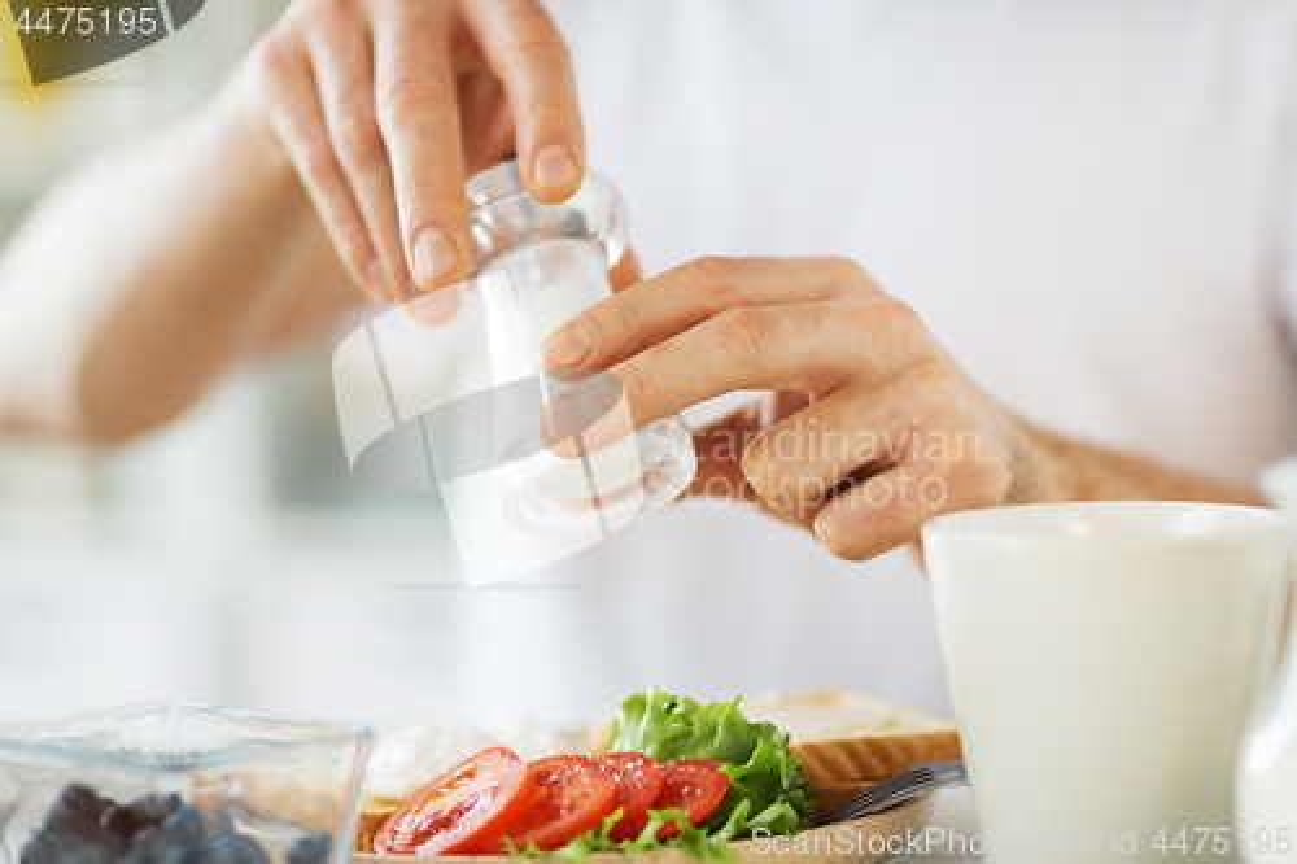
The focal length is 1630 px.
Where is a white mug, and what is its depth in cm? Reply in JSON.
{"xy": [1106, 670], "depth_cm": 37.2}
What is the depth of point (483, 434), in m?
0.502
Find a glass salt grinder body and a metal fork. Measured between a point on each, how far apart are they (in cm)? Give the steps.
Glass salt grinder body: pixel (538, 310), depth ≈ 50.0 cm
Metal fork: pixel (896, 792), depth ≈ 45.1 cm
Gap across the image ≈ 17.1 cm
Depth gap = 50.0 − 45.1 = 4.9 cm
Straight-line distance = √(gap across the image² + depth gap²) = √(17.1² + 4.9²) = 17.8 cm
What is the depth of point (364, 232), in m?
0.634
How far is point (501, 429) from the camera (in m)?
0.494
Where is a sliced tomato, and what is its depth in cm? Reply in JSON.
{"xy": [460, 808], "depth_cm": 43.9}
